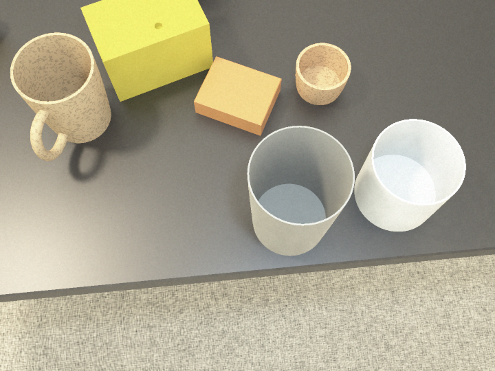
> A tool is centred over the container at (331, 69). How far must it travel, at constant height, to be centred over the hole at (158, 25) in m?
0.168 m
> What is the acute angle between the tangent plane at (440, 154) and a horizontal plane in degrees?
90 deg
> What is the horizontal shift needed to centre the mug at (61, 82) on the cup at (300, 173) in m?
0.250 m
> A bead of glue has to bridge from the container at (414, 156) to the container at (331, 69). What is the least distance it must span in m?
0.076 m
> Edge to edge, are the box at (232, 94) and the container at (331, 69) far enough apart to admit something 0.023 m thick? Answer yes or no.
no
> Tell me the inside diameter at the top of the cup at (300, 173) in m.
0.082 m
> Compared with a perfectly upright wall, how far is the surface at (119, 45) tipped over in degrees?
90 deg
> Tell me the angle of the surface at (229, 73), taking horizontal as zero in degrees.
0 deg
